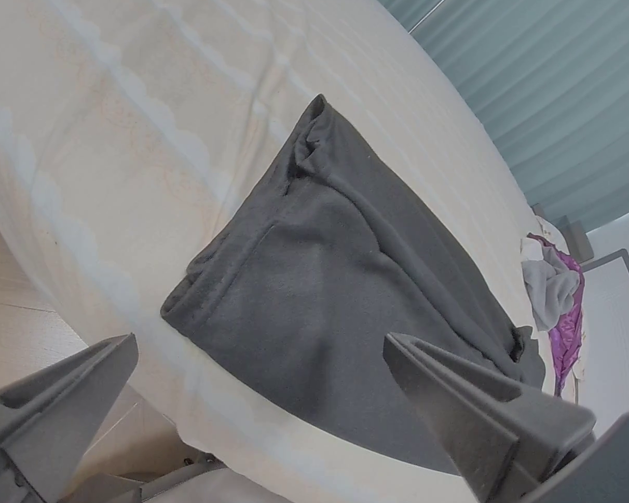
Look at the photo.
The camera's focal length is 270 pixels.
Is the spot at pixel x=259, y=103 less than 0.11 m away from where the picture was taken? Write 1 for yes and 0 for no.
0

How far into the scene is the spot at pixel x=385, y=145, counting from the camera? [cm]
That's 29.0 cm.

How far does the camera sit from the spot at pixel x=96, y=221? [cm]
Maybe 9.3 cm.

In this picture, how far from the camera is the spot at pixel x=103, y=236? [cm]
Roughly 9.4 cm.

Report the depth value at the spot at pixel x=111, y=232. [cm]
Roughly 9.7 cm from the viewpoint.

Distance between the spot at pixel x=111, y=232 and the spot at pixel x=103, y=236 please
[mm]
Around 4 mm.

